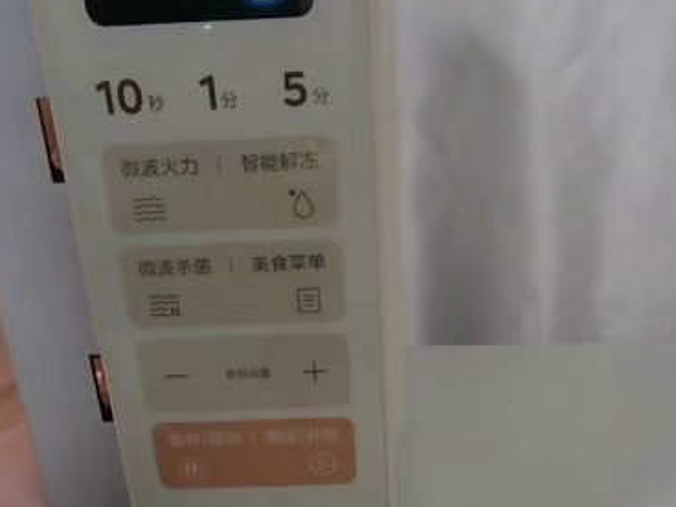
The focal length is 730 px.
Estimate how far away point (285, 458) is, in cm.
21.4
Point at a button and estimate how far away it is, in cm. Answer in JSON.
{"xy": [269, 371], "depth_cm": 20.3}
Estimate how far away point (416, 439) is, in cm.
38.0
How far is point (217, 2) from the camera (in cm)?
16.6
